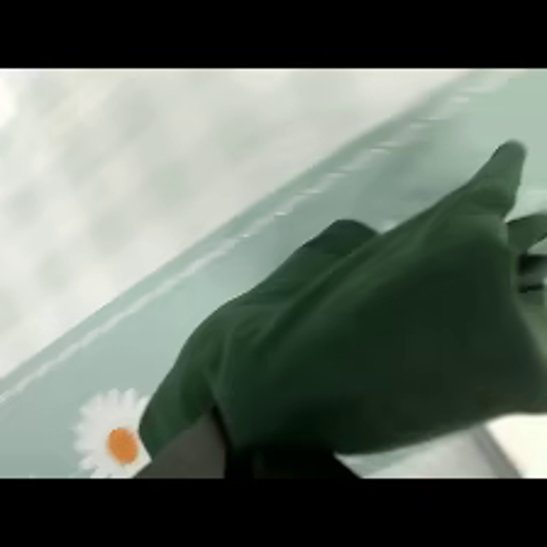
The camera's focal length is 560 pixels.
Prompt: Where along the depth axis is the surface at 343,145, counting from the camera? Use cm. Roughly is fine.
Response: 49cm

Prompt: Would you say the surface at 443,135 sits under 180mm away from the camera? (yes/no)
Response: no

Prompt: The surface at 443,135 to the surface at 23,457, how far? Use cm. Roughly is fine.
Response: 55cm

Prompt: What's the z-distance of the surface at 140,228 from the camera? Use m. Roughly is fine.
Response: 0.57m

